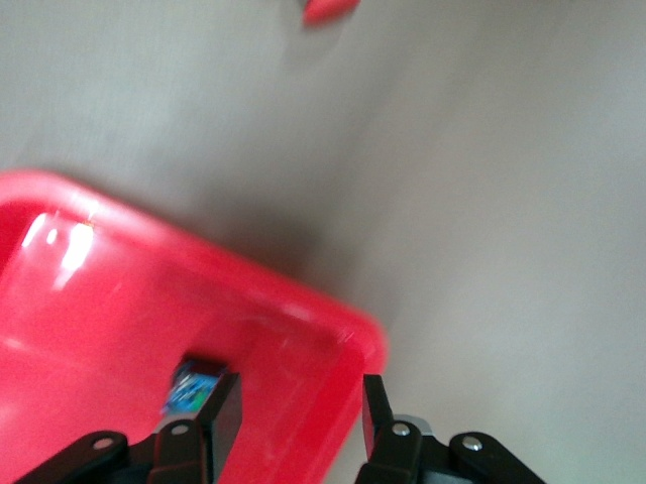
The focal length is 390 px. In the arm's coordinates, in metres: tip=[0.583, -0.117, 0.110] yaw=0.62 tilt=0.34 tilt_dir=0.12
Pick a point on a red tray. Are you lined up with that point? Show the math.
Red tray: at (111, 292)
Where the gripper would land: (262, 300)
Error right in the picture ≈ -0.092 m
Error up in the picture ≈ 0.018 m
Picture right, in the arm's axes = (cos(yaw), sin(yaw)) = (cos(0.62), sin(0.62)) = (0.814, 0.581)
Picture up, in the arm's axes = (-sin(yaw), cos(yaw)) = (-0.581, 0.814)
Move = error right * picture right + error up * picture up = -0.092 * (0.814, 0.581) + 0.018 * (-0.581, 0.814) = (-0.085, -0.039) m
New position = tip + move = (0.583, -0.117) + (-0.085, -0.039) = (0.498, -0.156) m
Distance to move = sqrt((-0.085)^2 + (-0.039)^2) = 0.094 m
Lined up (within 0.02 m)? 0.094 >= 0.02, so no
